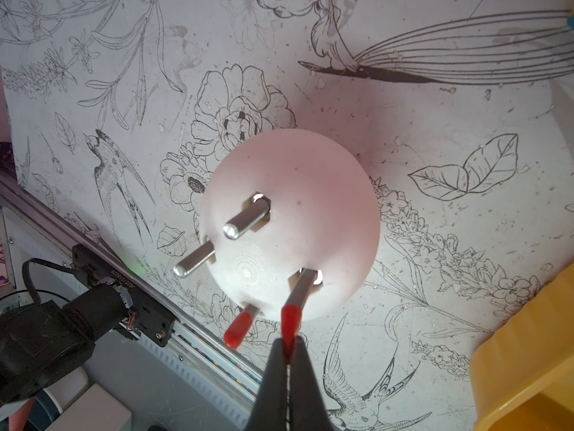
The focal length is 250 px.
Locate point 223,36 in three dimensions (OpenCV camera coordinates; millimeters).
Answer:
(-54, -140, 206)

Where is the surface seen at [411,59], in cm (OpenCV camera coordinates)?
(8.4, -9.9, 16.6)

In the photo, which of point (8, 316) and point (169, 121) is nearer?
point (169, 121)

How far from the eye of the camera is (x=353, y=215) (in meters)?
0.123

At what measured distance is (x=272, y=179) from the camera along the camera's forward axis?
11.8 cm

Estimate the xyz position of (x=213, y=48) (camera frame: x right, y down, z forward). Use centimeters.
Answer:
(-6.4, -13.4, 21.2)

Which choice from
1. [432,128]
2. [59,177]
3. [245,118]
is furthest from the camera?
[59,177]

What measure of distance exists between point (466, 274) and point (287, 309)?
0.176m

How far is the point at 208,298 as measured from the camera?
32.6 centimetres

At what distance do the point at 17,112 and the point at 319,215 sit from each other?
472mm

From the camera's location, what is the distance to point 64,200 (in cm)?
37.3

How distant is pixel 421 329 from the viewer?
23.1 cm

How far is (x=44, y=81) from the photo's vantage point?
0.302 m

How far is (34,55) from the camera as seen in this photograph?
0.292 m

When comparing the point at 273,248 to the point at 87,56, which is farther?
the point at 87,56

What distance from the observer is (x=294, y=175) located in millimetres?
118

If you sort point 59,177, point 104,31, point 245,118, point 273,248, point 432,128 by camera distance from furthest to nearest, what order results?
point 59,177 > point 104,31 > point 245,118 > point 432,128 > point 273,248

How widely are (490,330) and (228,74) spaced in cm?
30.1

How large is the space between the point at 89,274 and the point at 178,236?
0.203 metres

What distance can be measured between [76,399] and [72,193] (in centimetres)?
45.5

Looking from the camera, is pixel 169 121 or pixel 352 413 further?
pixel 352 413

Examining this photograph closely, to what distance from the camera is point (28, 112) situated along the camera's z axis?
1.095ft

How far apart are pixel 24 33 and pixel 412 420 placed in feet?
1.975
